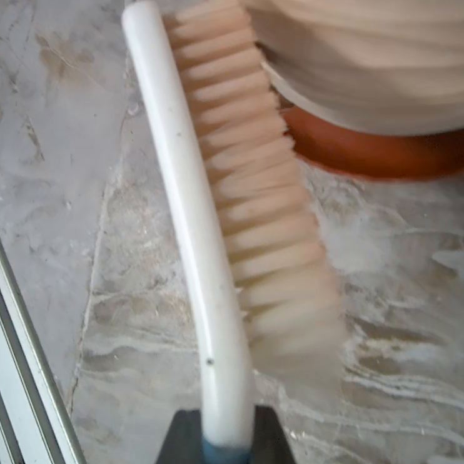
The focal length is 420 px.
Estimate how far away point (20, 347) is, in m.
0.29
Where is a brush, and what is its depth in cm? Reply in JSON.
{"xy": [266, 301], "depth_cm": 8.9}
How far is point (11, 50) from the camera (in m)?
0.33
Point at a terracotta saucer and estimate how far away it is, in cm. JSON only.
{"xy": [362, 156], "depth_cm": 22.3}
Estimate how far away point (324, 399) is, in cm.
22.6
